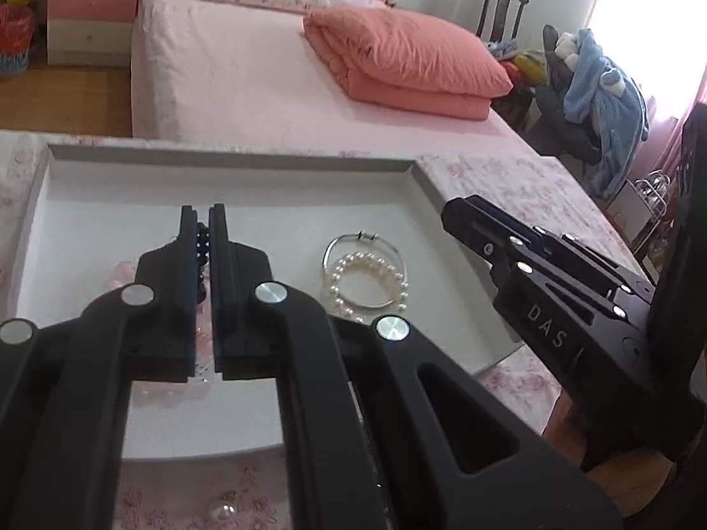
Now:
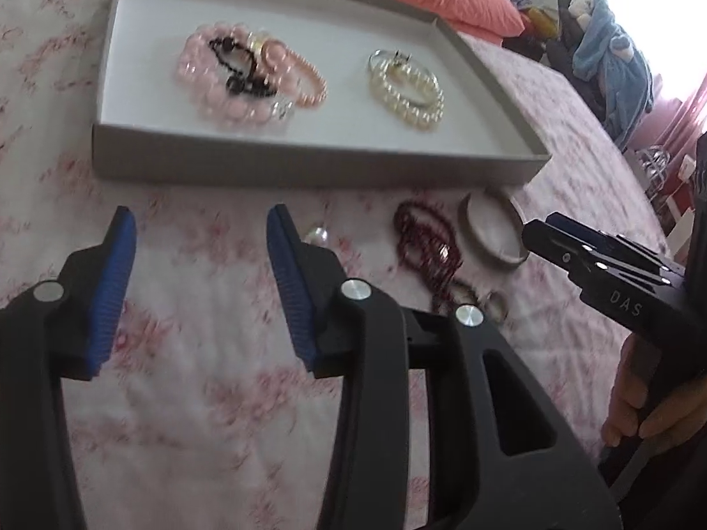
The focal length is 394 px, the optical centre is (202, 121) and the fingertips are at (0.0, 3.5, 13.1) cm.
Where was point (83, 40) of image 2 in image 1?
out of view
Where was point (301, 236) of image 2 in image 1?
[210, 512]
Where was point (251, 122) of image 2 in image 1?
[169, 393]
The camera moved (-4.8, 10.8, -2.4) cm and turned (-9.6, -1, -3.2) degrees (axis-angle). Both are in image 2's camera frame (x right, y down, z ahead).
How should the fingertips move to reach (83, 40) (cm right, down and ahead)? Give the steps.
Match in image 1: out of view, so can't triangulate
Depth: about 24.6 cm
Right of the camera: about -7.8 cm
Down from the camera: about -5.3 cm
Offset = (right, down, depth) - fingertips = (-7.8, -5.3, 24.6) - (0.0, 3.5, 13.1) = (-7.8, -8.8, 11.5) cm
Would closing now pinch that exact spot? no
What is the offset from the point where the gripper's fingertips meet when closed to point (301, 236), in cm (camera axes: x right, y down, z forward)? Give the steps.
Match in image 1: (210, 512)
Lens distortion: too large to triangulate
Depth: about 17.5 cm
Right of the camera: about 4.7 cm
Down from the camera: about 5.4 cm
Offset = (right, down, depth) - fingertips = (4.7, 5.4, 17.5) - (0.0, 3.5, 13.1) = (4.7, 1.9, 4.4) cm
Would closing now pinch that exact spot? no
